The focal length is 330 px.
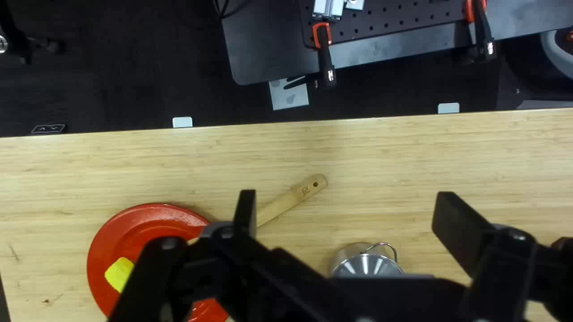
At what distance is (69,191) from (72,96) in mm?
1039

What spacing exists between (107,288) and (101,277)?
2.1 centimetres

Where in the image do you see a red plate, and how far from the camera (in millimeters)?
(139,235), 548 millimeters

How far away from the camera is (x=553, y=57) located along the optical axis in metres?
1.139

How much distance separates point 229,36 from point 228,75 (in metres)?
0.781

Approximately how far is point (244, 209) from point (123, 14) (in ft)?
4.836

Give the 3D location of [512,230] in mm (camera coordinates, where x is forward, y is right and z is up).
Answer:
(119, 82, -25)

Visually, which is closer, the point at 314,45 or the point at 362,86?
the point at 314,45

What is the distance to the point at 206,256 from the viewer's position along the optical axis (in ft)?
0.365

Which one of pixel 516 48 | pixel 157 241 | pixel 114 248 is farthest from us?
pixel 516 48

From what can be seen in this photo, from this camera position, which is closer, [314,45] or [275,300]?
[275,300]

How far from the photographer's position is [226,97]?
1.351 metres

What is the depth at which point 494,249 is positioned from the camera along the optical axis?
10.2cm

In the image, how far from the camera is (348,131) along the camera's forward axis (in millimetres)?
508

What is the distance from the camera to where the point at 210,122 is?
136.6 cm

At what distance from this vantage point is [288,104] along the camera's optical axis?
1333mm

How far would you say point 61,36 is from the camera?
133.6cm

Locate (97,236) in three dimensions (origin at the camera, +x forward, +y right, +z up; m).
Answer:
(0.537, -0.308, -0.121)

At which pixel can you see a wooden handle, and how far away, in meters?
(291, 201), 0.516 meters
